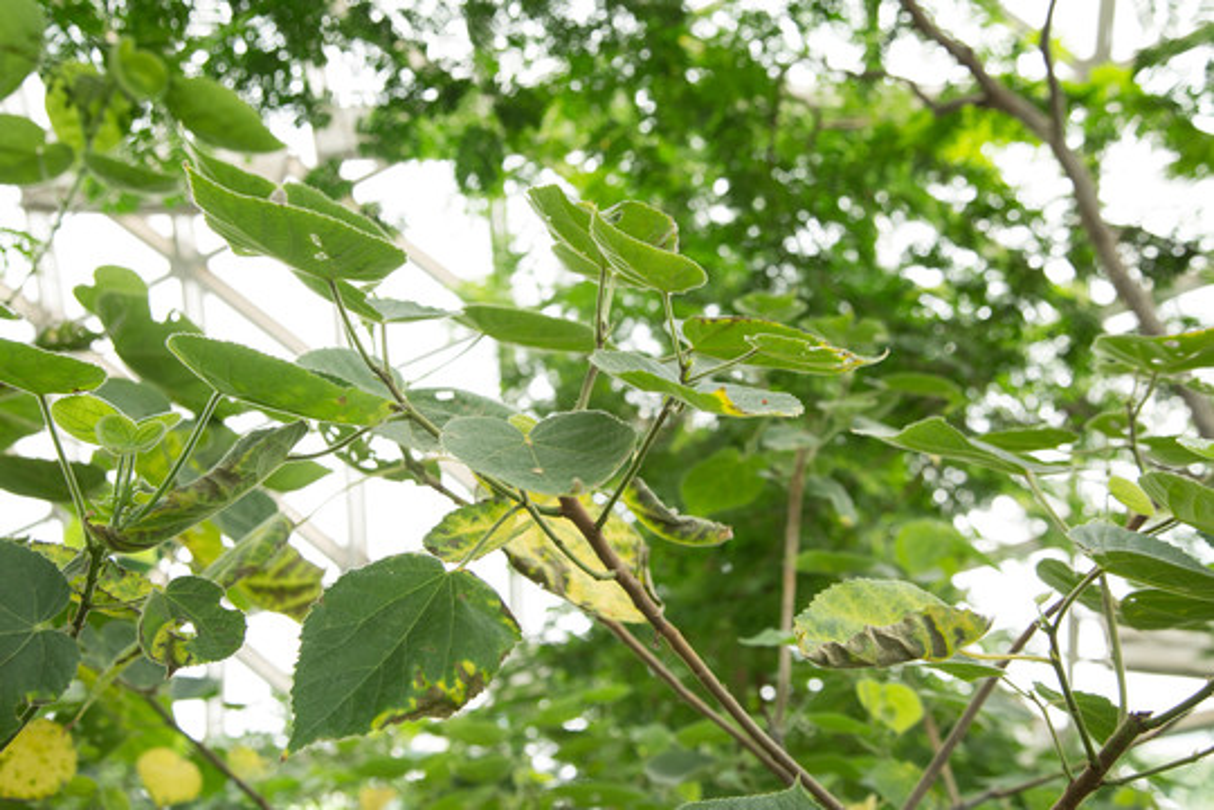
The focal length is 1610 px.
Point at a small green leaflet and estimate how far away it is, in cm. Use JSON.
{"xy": [396, 649], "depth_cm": 76.4}
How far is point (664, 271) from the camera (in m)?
0.739
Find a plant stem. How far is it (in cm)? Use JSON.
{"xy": [787, 590], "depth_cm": 135.5}
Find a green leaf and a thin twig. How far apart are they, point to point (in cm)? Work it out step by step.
Green leaf: pixel (277, 383), depth ≈ 71.8 cm
Thin twig: pixel (693, 696), depth ≈ 87.5 cm
Difference in the image plane ≈ 25.6 cm
Depth difference = 87.5 - 71.8 = 15.7 cm
Total distance = √(difference in the image plane² + depth difference²) = √(25.6² + 15.7²) = 30.0 cm
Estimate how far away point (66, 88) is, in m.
1.096
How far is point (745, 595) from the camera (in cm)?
186.8
